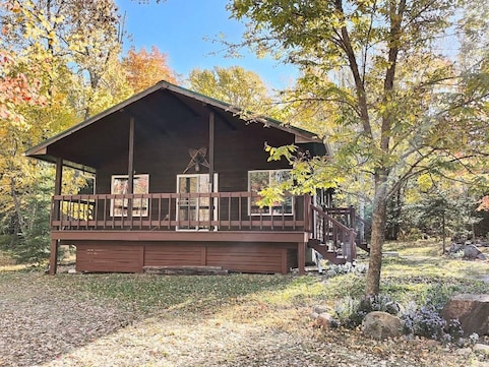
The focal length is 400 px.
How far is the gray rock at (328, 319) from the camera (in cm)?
580.1
